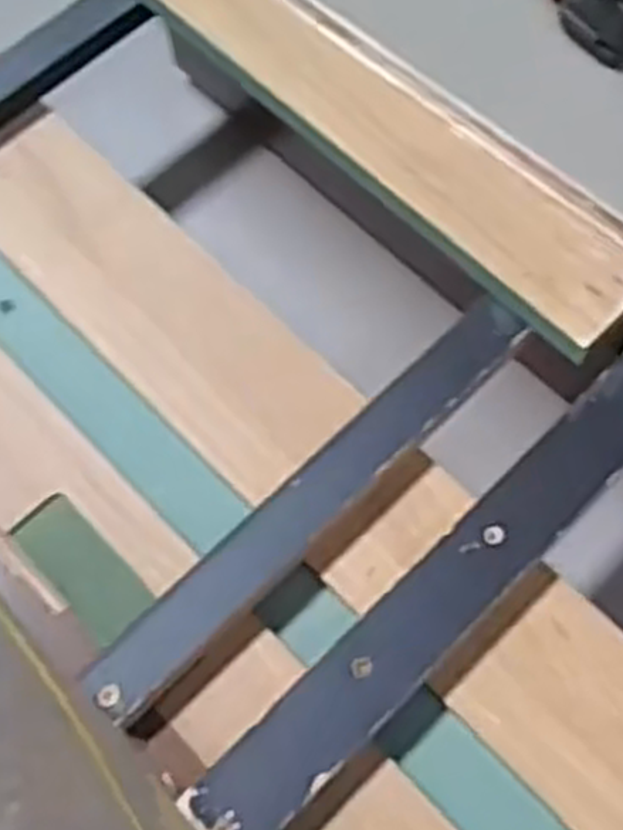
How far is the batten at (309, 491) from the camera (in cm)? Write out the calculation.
Opposite edges: (99, 709), (510, 315)
Actual span ≈ 25.1 cm
Apparent span = √((510 − 99)² + (709 − 315)²) = 569 px
Focal length ≈ 1130 px
Distance = focal length × actual span / apparent span = 1130 × 25.1 / 569 = 49.8 cm
